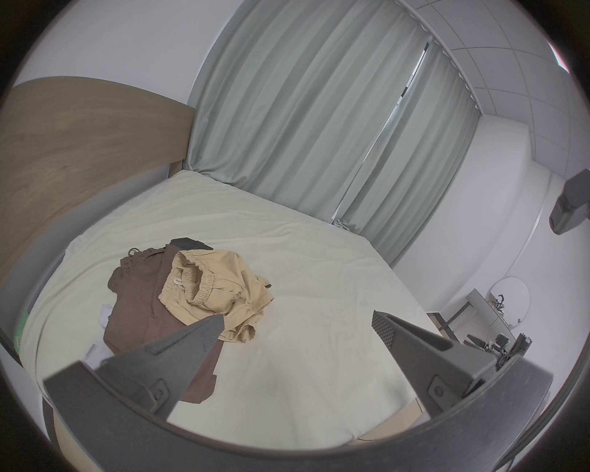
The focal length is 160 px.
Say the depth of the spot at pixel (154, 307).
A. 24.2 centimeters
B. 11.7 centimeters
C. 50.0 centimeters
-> A
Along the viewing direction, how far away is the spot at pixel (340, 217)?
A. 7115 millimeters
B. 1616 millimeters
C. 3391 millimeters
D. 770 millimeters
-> B
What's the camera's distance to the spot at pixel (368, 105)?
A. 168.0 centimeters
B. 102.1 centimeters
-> B
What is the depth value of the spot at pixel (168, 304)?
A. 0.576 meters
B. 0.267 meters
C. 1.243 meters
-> B
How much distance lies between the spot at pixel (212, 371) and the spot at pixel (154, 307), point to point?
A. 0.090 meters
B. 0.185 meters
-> B
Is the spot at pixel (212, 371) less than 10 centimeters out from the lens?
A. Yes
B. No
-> B
